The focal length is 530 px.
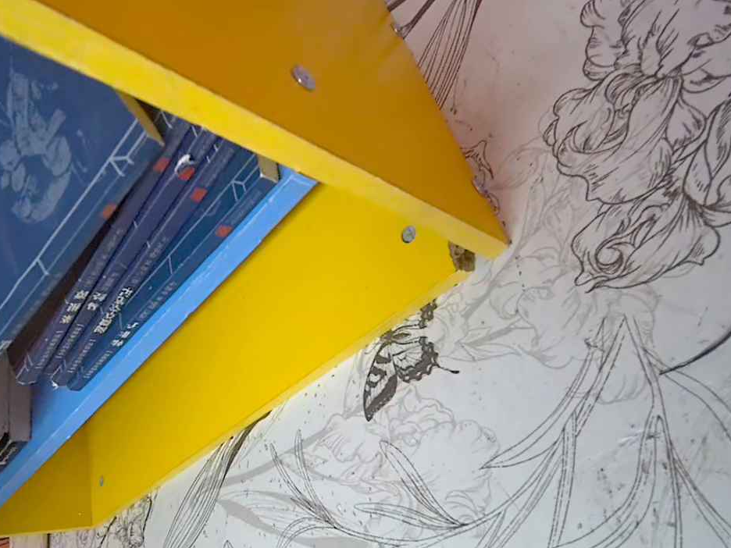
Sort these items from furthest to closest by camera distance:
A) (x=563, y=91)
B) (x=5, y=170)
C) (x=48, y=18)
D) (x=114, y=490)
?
(x=114, y=490) > (x=563, y=91) > (x=5, y=170) > (x=48, y=18)

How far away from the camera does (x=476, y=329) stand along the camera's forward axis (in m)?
0.29

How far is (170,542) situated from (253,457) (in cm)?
13.6

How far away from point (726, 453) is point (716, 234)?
0.08 m

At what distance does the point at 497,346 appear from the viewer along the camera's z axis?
0.28m

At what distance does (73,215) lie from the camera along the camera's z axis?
0.608ft

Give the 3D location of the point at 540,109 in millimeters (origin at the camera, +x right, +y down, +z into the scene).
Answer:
(84, -77, 299)

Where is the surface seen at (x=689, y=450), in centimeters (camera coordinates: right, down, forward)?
(12.3, 6.6, 23.0)

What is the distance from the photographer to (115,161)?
18.2 centimetres

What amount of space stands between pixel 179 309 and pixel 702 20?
25.2 centimetres

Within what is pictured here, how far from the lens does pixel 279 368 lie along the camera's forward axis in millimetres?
368

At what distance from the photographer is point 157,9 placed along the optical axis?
15.1cm

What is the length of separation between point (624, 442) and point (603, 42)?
174 millimetres

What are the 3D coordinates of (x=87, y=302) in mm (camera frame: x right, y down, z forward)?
(-131, 12, 228)

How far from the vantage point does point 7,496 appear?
356 mm

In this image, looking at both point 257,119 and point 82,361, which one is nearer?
point 257,119

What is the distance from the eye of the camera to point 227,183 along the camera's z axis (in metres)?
0.20

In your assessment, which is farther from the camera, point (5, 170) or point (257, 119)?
point (5, 170)

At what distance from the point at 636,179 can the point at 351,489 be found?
214 millimetres

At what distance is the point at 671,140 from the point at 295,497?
10.93 inches

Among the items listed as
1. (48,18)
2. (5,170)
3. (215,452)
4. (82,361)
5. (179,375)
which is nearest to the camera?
(48,18)

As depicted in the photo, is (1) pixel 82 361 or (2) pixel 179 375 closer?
(1) pixel 82 361

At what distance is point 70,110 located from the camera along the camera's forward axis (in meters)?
0.18
